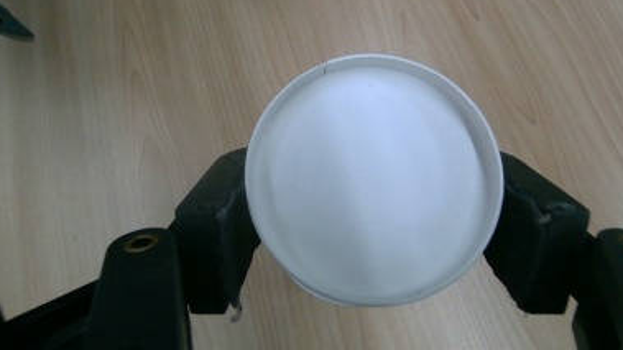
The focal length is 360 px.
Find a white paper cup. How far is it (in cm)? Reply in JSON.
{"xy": [375, 166], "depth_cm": 7.6}
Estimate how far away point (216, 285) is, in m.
0.07
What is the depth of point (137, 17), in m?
0.30
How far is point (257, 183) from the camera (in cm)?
7.4
